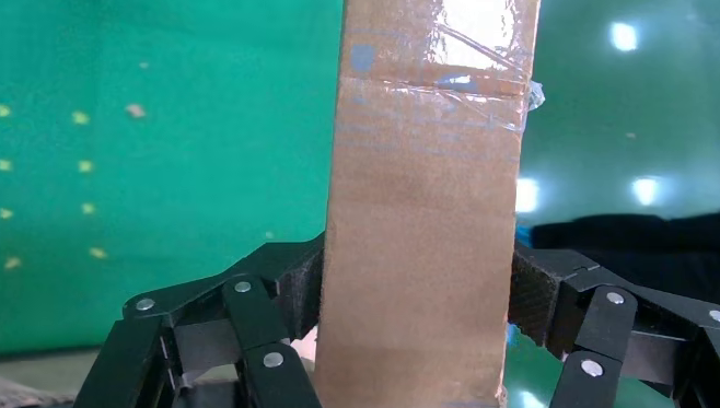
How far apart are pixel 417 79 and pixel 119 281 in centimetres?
52.0

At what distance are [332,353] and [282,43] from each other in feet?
1.834

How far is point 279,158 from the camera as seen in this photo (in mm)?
615

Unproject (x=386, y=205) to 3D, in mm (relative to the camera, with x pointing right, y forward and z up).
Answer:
(7, 126, 0)

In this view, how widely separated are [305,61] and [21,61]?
310 mm

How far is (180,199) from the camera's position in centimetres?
56.9

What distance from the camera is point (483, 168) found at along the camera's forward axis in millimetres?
125

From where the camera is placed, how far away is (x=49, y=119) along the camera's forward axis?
1.729ft

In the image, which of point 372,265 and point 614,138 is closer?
point 372,265

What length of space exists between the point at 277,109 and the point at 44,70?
0.252m

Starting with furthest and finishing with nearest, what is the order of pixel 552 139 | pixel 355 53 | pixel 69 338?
pixel 552 139 > pixel 69 338 > pixel 355 53

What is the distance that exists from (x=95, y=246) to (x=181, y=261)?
0.090 m

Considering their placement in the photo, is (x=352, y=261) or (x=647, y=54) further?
(x=647, y=54)

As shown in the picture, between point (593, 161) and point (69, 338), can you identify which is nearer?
point (69, 338)

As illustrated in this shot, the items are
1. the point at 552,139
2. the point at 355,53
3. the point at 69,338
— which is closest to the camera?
the point at 355,53

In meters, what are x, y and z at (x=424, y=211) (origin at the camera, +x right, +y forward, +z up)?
(0.017, 0.126, -0.002)

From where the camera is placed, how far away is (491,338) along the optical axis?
12.8cm

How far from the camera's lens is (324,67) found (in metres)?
0.638

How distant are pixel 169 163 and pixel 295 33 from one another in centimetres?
23.2

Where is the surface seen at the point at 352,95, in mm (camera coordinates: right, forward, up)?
(-2, 124, 28)

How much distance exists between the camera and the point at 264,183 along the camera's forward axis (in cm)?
60.7

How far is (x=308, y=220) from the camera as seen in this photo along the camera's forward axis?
2.036 feet

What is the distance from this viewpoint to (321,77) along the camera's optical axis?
634 mm
